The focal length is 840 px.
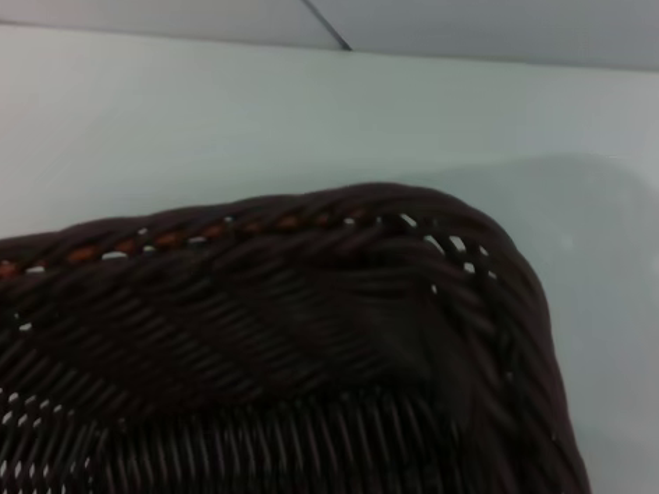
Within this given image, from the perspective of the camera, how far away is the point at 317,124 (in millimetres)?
321

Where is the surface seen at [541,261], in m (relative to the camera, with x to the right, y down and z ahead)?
(0.068, 0.005, 0.270)

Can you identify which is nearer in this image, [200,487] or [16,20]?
[200,487]

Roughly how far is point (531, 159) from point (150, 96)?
0.167m

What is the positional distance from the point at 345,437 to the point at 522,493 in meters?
0.108

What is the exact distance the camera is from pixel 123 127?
362mm

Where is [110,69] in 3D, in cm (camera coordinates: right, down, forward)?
(-9.5, -7.7, 37.4)

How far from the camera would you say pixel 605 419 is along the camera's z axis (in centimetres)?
24.9

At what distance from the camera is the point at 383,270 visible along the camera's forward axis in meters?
0.213

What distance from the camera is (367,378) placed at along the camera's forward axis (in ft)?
0.895

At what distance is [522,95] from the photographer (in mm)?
288

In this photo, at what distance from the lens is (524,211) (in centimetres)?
27.7

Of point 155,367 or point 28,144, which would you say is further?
point 28,144

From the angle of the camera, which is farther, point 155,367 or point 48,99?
point 48,99

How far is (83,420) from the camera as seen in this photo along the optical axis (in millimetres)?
296

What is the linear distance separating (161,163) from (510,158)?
0.475ft

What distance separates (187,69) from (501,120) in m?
0.139

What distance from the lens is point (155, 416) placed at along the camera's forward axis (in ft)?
0.991

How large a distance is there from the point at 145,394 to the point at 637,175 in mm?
177

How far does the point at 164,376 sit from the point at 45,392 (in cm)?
3.8

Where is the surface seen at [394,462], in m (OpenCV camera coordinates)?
(0.020, 0.068, 0.266)
